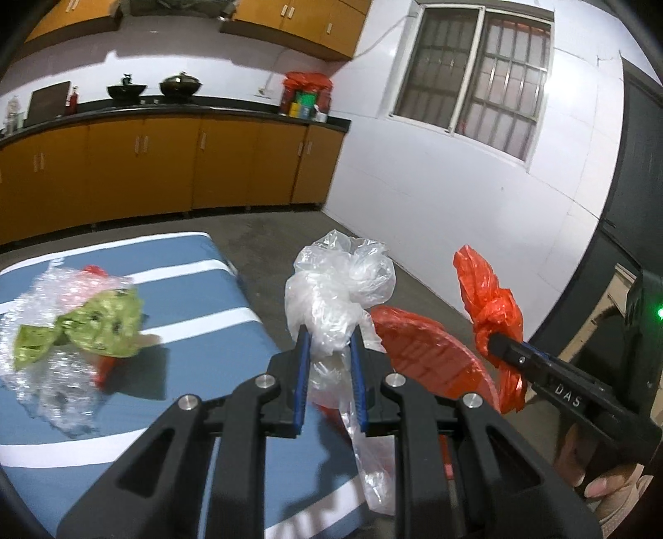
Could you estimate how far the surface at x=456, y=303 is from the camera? Roughly 55.9 inches from the viewpoint.
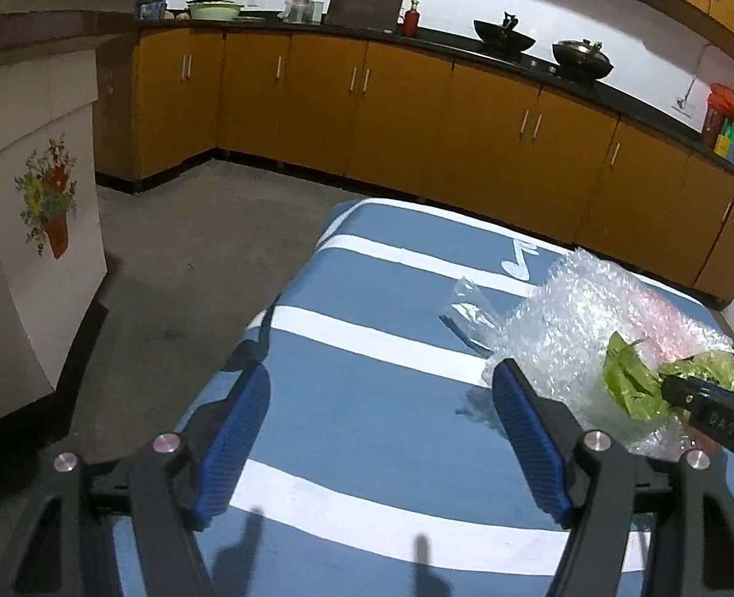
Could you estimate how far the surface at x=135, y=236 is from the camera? Roughly 46.1 inches from the viewpoint.
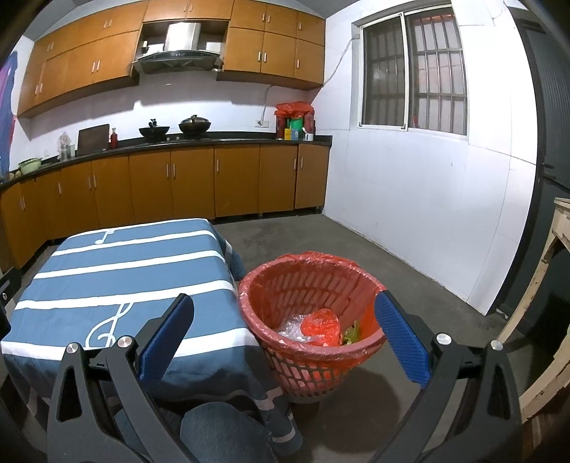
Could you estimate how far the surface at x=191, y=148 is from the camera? Roughly 62.3 inches from the viewpoint.
